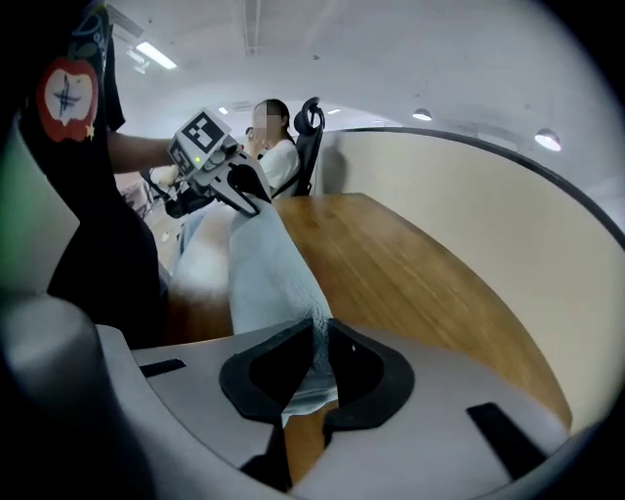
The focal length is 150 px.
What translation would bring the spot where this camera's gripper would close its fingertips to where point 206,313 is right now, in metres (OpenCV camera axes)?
(-0.144, 0.035, 0.054)

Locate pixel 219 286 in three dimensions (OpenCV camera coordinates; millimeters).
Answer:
(-153, 59, 198)

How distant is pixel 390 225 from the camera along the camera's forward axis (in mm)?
383

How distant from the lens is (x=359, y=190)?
0.621 metres

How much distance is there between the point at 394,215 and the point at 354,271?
0.308m

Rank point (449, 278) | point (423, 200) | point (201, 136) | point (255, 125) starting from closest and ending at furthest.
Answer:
point (201, 136)
point (449, 278)
point (423, 200)
point (255, 125)

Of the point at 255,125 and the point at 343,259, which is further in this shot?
the point at 255,125

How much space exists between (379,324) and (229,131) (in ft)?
1.192

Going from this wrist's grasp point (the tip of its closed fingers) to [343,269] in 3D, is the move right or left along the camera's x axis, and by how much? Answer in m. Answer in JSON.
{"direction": "right", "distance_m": 0.049}

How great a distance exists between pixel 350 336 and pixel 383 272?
18.7cm

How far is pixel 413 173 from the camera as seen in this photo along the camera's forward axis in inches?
14.17

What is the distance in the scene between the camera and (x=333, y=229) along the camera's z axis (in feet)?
1.144

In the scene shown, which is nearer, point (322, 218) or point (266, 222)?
point (266, 222)

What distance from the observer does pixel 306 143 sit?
59.0 centimetres

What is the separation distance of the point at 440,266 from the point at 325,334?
302mm

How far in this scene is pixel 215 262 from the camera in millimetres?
235

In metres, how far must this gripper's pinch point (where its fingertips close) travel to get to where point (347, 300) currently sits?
0.105

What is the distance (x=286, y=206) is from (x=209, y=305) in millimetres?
351

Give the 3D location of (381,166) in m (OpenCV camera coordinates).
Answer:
(0.227, -0.298, 0.470)

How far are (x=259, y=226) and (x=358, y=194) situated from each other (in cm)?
47.3

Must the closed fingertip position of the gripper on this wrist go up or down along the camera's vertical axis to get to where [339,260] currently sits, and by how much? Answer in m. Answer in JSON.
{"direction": "up", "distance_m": 0.032}

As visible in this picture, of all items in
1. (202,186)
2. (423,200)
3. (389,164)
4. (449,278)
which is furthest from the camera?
(389,164)

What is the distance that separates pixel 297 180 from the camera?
2.255 ft

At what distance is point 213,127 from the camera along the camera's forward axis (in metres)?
0.156

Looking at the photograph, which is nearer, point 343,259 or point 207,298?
point 207,298

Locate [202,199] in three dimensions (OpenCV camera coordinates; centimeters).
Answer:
(-111.3, -46.9, 116.2)

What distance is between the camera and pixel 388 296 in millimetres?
204
